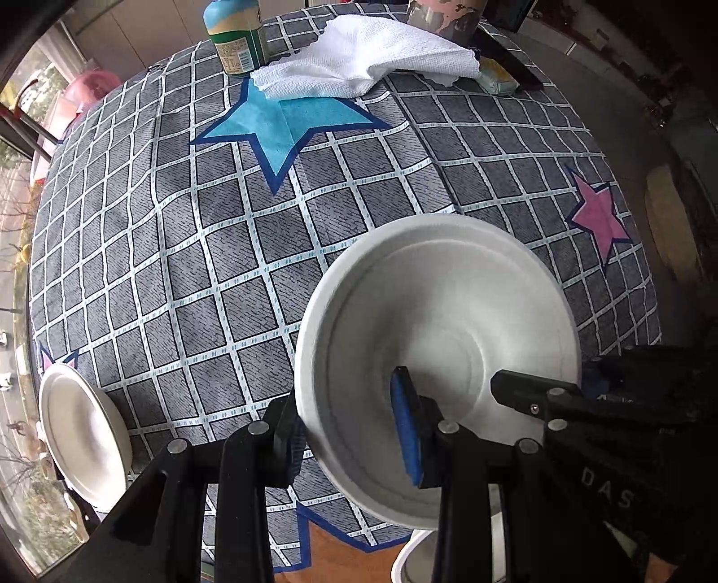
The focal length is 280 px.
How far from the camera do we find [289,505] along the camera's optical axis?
20.0 centimetres

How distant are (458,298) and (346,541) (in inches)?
9.88

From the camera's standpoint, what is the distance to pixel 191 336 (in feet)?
0.692

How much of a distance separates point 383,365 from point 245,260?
0.498ft

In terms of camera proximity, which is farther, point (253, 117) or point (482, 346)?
point (253, 117)

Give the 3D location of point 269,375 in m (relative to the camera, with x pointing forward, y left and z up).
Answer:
(0.210, 0.067, -0.056)

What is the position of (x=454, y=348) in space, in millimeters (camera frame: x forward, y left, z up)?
(130, -51, -22)

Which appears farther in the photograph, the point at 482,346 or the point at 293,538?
the point at 293,538

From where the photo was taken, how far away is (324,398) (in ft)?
0.336

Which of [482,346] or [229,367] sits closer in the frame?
[482,346]

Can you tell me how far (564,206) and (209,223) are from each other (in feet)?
1.244

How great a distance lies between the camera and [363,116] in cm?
23.5

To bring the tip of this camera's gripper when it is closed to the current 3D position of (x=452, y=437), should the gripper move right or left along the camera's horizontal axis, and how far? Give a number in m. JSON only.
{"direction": "right", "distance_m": 0.030}

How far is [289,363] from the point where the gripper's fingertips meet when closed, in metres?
0.097

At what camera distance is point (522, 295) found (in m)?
0.115

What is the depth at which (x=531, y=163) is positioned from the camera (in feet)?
0.785

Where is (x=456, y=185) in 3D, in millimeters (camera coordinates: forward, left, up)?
(230, -98, 113)

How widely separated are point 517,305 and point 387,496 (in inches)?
4.18

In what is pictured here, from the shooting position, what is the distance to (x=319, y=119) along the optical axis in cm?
23.2

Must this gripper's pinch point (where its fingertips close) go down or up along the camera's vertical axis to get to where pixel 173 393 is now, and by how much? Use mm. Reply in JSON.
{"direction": "down", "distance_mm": 45}

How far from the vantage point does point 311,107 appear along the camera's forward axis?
23.3 cm

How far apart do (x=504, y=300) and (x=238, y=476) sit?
0.130 metres

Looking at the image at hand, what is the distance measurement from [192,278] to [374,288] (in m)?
0.180

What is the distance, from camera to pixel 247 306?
21.5cm

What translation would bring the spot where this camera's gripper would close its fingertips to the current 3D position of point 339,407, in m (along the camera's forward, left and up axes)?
(-0.018, 0.005, -0.009)
